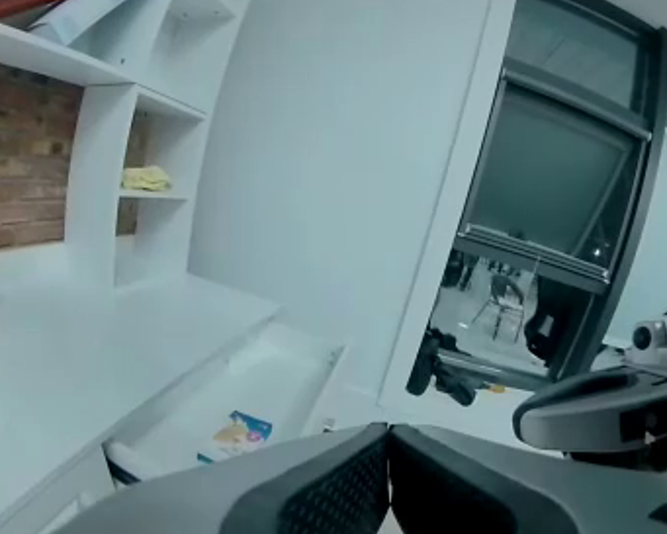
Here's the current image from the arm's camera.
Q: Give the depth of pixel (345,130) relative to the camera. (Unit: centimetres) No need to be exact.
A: 106 centimetres
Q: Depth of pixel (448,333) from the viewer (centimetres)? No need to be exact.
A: 143 centimetres
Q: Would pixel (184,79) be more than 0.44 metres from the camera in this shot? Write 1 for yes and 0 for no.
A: 1
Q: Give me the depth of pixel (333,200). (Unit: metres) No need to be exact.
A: 1.11 metres
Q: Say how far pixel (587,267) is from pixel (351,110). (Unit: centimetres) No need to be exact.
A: 130 centimetres
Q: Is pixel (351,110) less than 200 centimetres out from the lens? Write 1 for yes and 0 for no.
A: 1
